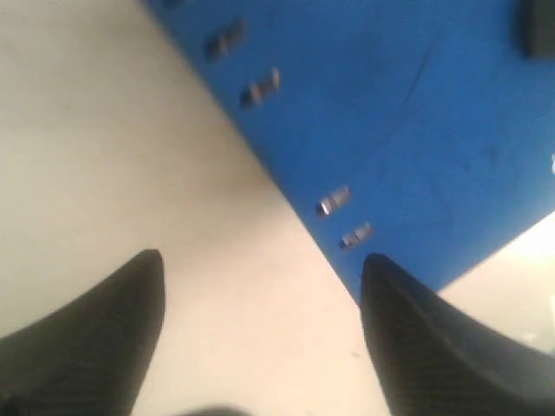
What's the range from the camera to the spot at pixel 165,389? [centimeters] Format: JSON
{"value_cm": 18.4}
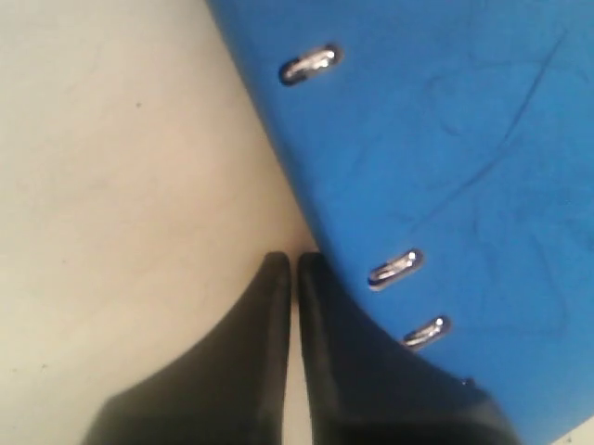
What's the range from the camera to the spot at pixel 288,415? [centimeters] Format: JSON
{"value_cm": 14.1}
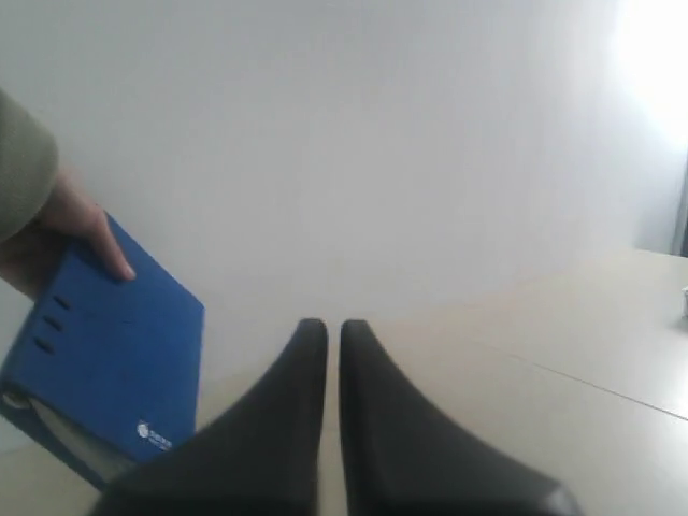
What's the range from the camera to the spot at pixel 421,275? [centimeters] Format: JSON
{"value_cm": 106.2}
